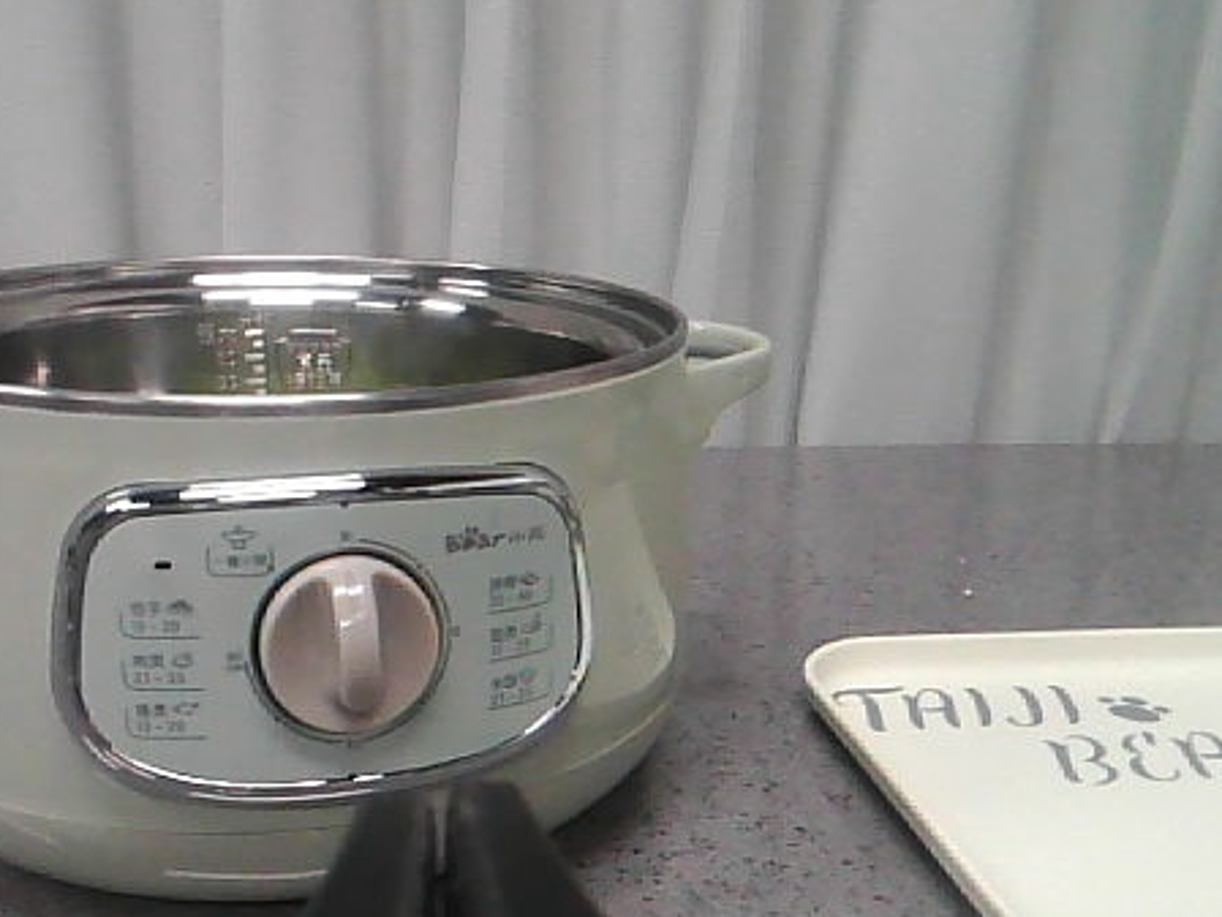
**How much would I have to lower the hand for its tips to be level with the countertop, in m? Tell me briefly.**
The drop is 0.132 m.

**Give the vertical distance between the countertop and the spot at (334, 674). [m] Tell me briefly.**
It's 0.081 m up.

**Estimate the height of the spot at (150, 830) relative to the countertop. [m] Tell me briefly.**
It's 0.038 m up.

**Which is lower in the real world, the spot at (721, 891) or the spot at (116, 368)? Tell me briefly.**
It's the spot at (721, 891).

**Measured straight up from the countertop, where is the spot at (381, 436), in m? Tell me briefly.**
Its height is 0.128 m.

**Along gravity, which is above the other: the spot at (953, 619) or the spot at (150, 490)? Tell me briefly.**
The spot at (150, 490) is higher.

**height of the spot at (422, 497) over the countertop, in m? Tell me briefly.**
Its height is 0.115 m.

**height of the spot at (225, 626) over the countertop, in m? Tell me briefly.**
It's 0.090 m up.

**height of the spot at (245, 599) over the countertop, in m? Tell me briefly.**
Its height is 0.096 m.

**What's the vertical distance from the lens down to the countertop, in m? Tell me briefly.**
The camera is at 0.199 m.

